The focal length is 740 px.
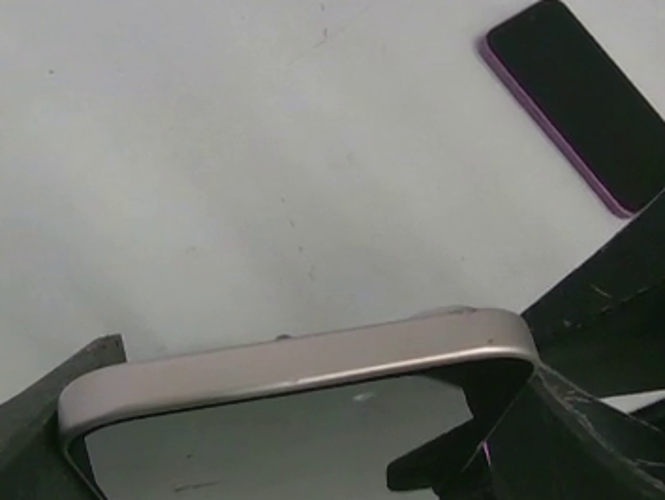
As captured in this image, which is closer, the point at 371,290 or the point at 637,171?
the point at 371,290

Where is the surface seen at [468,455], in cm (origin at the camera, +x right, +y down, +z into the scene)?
(2.8, 4.2, 15.1)

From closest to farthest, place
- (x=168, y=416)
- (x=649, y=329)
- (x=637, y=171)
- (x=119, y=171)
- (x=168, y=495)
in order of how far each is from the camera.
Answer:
(x=168, y=416) < (x=168, y=495) < (x=649, y=329) < (x=119, y=171) < (x=637, y=171)

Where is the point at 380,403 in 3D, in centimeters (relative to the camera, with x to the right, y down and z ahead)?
(0.7, 2.4, 11.5)

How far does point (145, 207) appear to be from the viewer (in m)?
0.390

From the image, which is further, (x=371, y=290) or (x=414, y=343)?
(x=371, y=290)

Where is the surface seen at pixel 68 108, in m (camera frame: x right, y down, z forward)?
(-0.146, -0.078, 0.402)

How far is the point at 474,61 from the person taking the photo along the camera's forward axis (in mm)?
466

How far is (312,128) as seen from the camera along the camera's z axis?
0.426 m

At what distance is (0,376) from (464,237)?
25.5 cm

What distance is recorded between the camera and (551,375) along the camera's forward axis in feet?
0.386

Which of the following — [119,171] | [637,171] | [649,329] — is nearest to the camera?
[649,329]

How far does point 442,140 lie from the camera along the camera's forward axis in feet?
1.446

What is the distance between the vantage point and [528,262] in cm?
42.4

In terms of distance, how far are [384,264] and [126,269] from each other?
0.451 feet

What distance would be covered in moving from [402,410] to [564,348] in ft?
0.197

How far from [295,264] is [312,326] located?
3.5cm

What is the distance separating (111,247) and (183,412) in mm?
293

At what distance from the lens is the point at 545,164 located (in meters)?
0.449

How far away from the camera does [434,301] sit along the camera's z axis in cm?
40.3

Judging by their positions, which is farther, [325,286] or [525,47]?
[525,47]

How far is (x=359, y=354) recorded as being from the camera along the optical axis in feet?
0.348

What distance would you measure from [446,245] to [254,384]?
0.324 m
